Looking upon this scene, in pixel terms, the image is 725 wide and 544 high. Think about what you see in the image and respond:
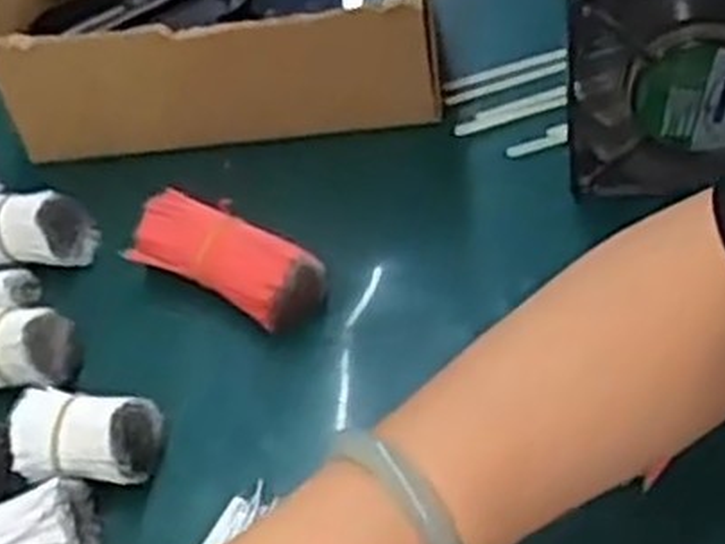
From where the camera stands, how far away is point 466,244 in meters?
0.570

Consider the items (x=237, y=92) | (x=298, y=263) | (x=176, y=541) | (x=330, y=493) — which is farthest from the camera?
(x=237, y=92)

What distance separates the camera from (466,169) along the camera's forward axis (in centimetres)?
59.9

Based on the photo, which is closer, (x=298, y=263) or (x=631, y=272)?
(x=631, y=272)

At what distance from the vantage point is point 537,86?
63.1 centimetres

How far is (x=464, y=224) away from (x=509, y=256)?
0.118 ft

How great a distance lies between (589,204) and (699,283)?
19.1 cm

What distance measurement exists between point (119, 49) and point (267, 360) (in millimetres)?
164

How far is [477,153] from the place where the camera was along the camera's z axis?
60.6cm

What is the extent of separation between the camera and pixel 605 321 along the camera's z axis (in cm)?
38.5

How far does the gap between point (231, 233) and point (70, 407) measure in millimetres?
109

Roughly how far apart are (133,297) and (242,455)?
10.6 cm

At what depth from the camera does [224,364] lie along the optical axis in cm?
53.1

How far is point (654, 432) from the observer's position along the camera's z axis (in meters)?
0.391

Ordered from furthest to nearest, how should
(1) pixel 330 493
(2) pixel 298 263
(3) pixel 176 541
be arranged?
(2) pixel 298 263, (3) pixel 176 541, (1) pixel 330 493

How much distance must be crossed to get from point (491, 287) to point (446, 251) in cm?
3.8

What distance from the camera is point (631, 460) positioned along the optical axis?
39.4 centimetres

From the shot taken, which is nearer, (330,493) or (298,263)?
(330,493)

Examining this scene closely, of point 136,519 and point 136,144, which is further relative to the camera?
point 136,144

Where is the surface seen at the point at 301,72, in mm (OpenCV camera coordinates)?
(-30, -98, 588)

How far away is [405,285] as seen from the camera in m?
0.547

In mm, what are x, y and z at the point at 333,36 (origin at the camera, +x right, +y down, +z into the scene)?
(-14, -113, 570)

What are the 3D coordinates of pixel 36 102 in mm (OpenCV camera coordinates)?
(-157, -82, 592)
